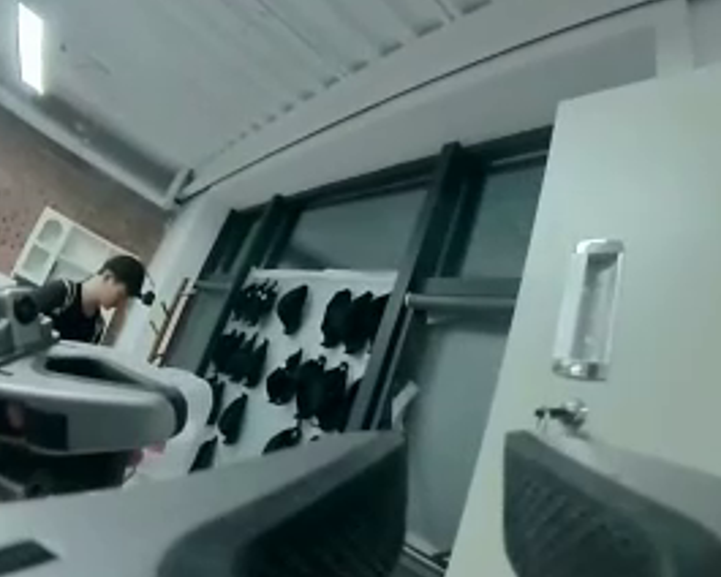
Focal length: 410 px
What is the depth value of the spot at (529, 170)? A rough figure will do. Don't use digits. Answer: Five feet.
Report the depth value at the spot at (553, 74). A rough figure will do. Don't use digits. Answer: Four feet.
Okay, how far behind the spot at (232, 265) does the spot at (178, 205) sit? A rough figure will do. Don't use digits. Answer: Three feet.
